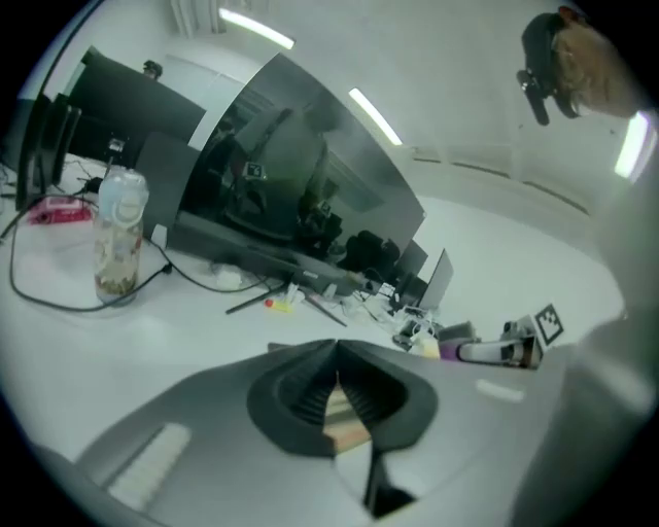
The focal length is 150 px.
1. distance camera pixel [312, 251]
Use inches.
14.3in
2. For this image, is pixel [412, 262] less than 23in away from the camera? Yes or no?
no
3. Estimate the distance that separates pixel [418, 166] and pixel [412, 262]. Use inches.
144.0in
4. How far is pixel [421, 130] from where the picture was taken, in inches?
87.4in
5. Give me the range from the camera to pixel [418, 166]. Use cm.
329.9cm
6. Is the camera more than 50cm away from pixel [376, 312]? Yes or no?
yes
